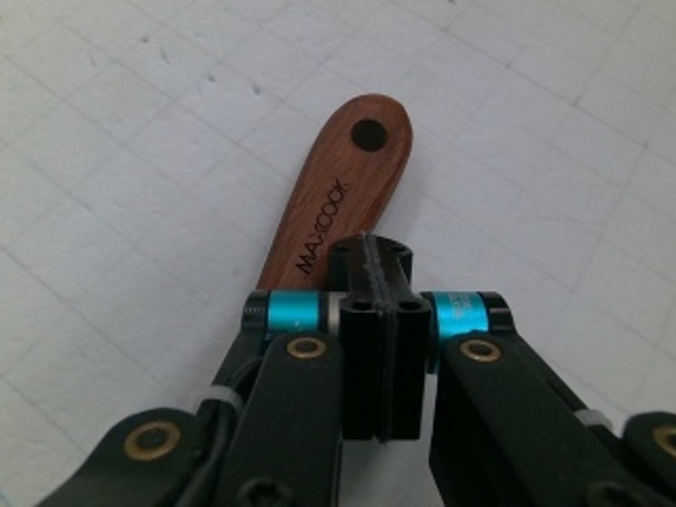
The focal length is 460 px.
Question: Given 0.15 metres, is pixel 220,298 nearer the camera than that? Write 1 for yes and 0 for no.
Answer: 1

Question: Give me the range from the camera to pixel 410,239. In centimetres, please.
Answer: 12.1

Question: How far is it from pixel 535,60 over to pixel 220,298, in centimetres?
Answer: 12.7

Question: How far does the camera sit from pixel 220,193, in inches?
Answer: 4.7

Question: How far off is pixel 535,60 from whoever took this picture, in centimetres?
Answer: 15.3

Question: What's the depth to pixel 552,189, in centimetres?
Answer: 13.4

